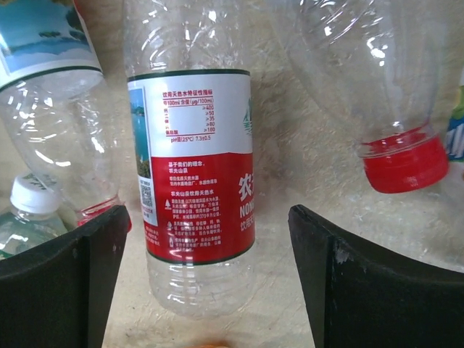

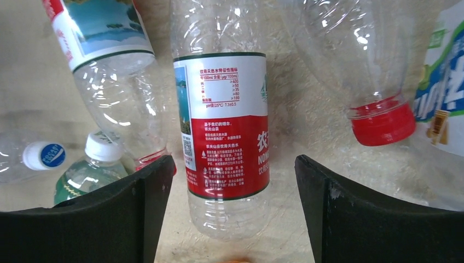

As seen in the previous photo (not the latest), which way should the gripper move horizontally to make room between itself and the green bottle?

right

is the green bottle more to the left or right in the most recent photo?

left

